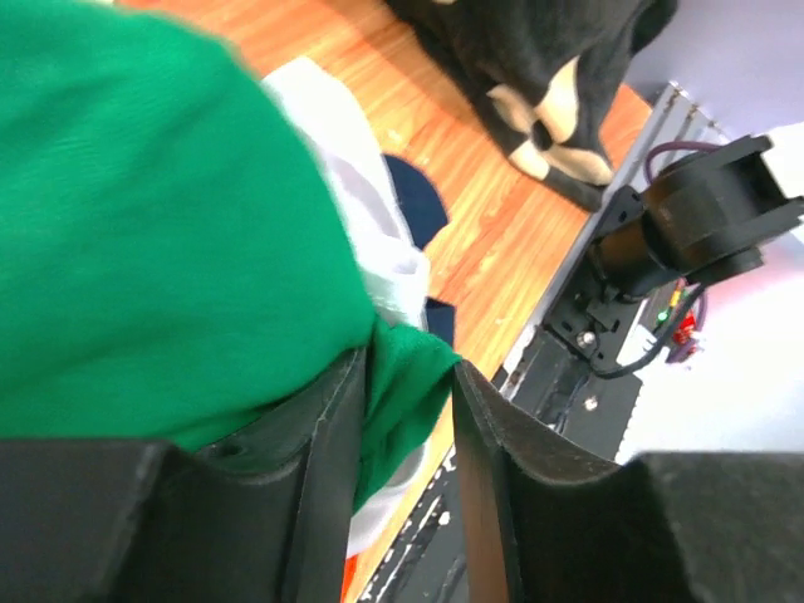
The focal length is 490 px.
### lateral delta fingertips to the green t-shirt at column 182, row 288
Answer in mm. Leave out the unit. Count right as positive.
-46

